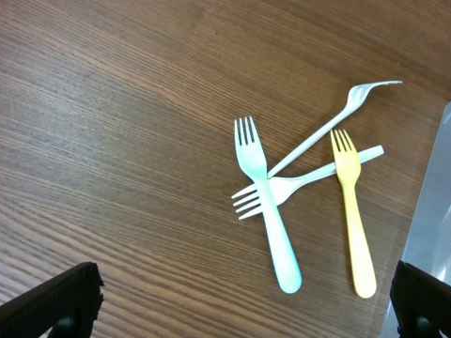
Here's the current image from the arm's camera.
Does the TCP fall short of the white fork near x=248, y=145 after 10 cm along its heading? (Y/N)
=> Y
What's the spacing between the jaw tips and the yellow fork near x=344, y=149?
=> 22.5 cm
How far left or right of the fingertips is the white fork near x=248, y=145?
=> 0.1 cm right
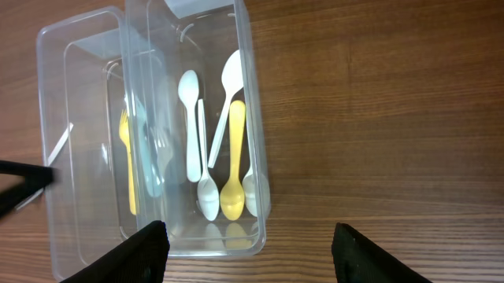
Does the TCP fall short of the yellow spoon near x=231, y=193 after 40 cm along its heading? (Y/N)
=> N
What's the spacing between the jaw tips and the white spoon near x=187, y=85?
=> 30.7 cm
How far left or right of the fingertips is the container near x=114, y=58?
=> 21.3 cm left
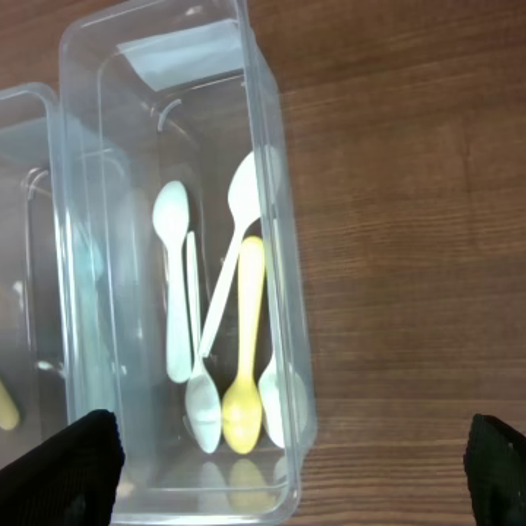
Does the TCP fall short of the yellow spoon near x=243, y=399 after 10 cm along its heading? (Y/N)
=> Y
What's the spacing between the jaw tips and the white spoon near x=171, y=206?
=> 30.9 cm
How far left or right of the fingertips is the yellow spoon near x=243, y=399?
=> 3.7 cm left
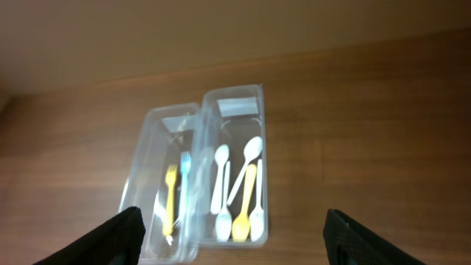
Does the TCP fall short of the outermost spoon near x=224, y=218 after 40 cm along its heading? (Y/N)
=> N
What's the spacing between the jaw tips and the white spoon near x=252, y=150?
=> 44.1 cm
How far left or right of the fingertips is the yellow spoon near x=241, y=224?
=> 1.3 cm right
